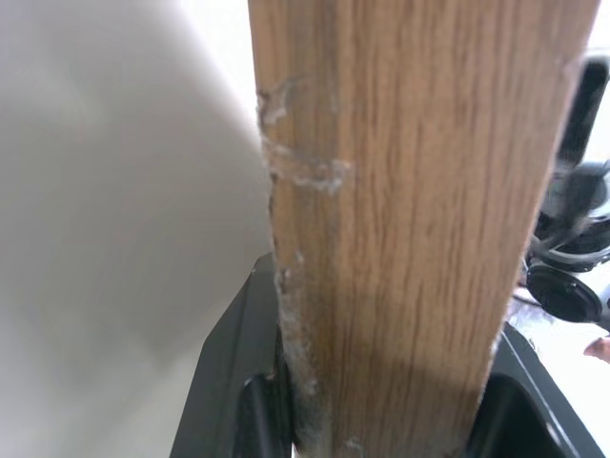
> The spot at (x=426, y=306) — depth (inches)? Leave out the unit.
2
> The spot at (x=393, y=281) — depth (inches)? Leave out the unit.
2
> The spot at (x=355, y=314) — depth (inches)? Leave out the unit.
2
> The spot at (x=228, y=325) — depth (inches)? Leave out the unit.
3
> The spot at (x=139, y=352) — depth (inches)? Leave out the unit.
5
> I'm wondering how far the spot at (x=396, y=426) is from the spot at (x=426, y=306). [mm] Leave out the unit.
23
